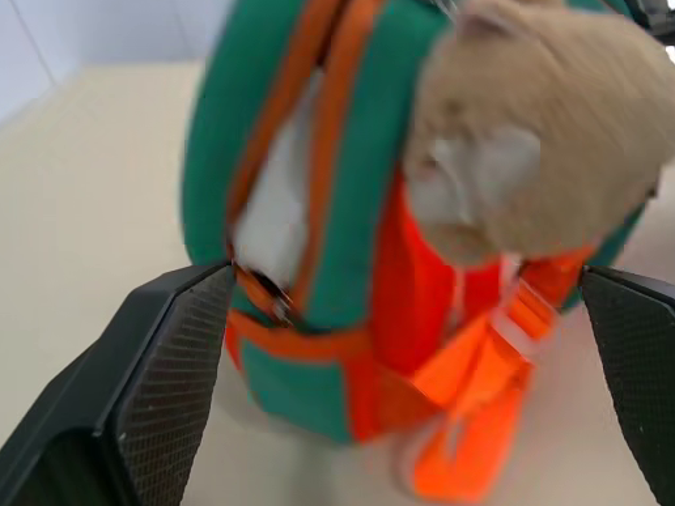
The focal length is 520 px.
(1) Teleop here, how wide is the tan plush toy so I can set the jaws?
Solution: ~2.6in
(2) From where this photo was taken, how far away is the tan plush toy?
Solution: ~4.7in
